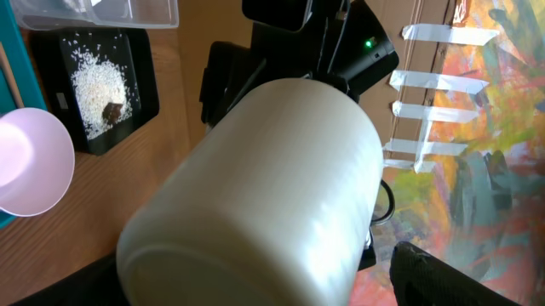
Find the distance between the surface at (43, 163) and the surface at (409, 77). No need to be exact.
1.00 m.

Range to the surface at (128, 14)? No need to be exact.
0.55 m.

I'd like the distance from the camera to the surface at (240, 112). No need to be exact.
0.10 m.

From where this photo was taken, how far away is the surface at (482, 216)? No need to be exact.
1.12 m.

